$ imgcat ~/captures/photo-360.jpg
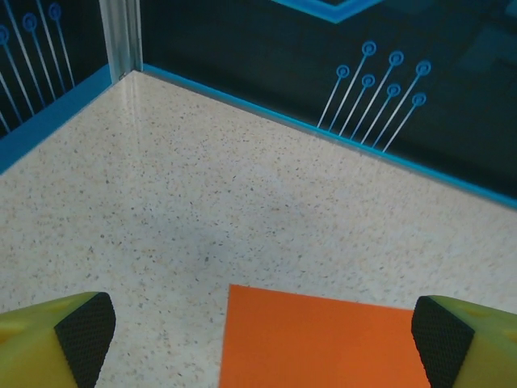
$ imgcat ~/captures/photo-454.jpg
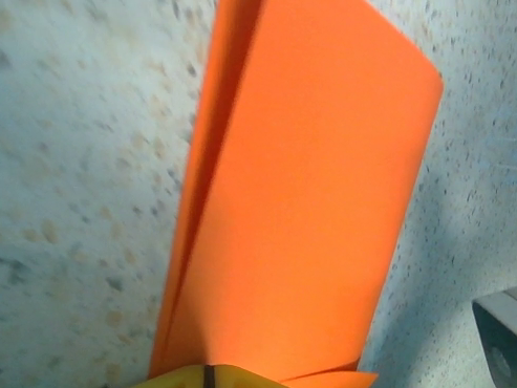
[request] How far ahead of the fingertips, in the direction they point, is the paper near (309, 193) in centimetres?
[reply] 3.1
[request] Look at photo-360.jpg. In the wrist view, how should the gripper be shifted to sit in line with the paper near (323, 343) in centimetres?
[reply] right by 5.4, then down by 16.9
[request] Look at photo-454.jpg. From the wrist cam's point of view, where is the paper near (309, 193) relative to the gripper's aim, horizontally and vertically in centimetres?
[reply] right by 2.5, then up by 3.5
